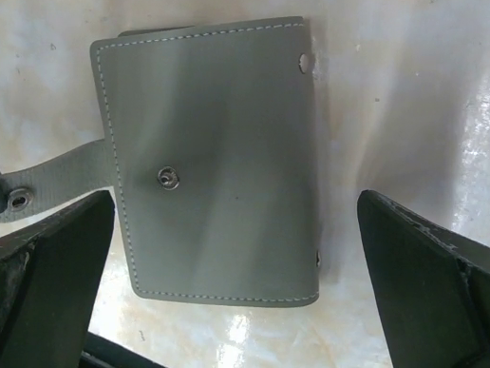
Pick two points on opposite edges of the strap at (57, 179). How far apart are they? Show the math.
Real size ≈ 3.6 cm
Edges: (8, 198), (107, 161)
Size in pixels = √((107 − 8)² + (198 − 161)²) = 106 px
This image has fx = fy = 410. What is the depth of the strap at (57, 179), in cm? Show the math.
Distance = focal length × real size / size in pixels = 410 × 3.6 / 106 = 13.9 cm
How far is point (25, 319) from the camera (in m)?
0.087
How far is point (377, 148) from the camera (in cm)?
14.8
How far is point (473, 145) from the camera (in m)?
0.139
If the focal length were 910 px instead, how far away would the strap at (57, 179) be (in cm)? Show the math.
Distance = focal length × real size / size in pixels = 910 × 3.6 / 106 = 30.9 cm
